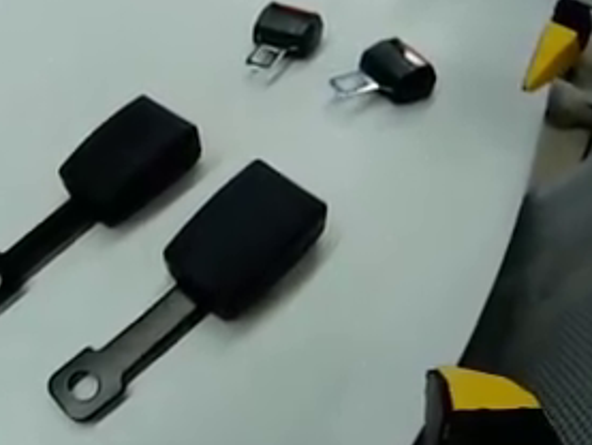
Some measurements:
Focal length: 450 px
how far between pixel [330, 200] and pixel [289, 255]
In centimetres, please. Looks like 6.1 cm.
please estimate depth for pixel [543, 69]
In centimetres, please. It's about 24.1 cm away.
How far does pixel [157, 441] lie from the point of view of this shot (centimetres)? Depth: 17.8 cm.
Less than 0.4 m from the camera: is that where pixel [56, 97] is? Yes.
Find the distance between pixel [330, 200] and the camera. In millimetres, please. Its depth is about 269 mm.
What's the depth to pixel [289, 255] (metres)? 0.221 m.
